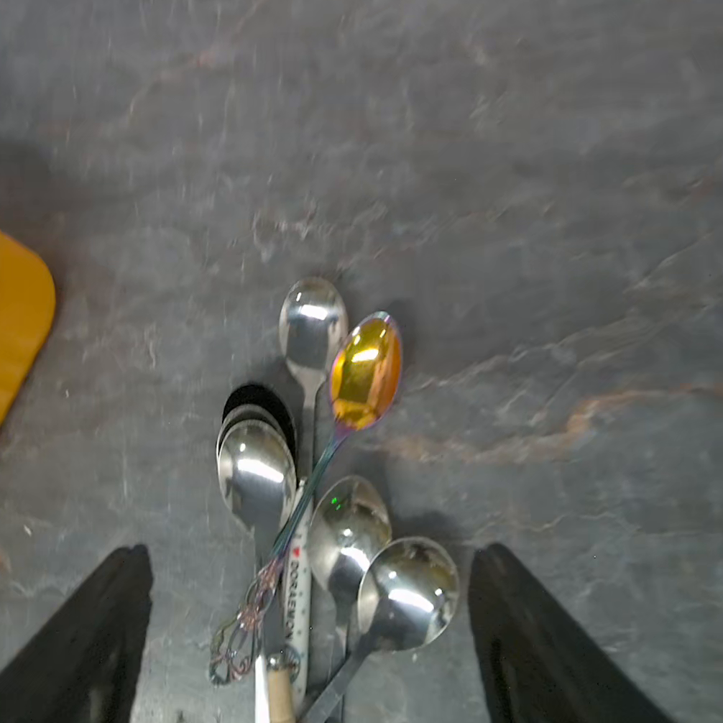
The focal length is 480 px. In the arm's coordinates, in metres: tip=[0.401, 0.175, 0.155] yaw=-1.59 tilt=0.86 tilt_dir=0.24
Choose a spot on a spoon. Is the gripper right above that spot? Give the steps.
Spoon: at (407, 597)
Spot straight below the gripper: (399, 525)
Error right in the picture ~ 0.003 m
Error up in the picture ~ -0.026 m
Picture right, in the arm's axes = (cos(yaw), sin(yaw)) = (cos(-1.59), sin(-1.59)) = (-0.019, -1.000)
Picture up, in the arm's axes = (-sin(yaw), cos(yaw)) = (1.000, -0.019)
Move = error right * picture right + error up * picture up = 0.003 * (-0.019, -1.000) + (-0.026) * (1.000, -0.019) = (-0.026, -0.003) m
Goal = tip + move = (0.401, 0.175) + (-0.026, -0.003) = (0.375, 0.172) m
Length of the move = sqrt((-0.026)**2 + (-0.003)**2) = 0.026 m
Lined up (within 0.02 m)? 0.026 >= 0.02, so no
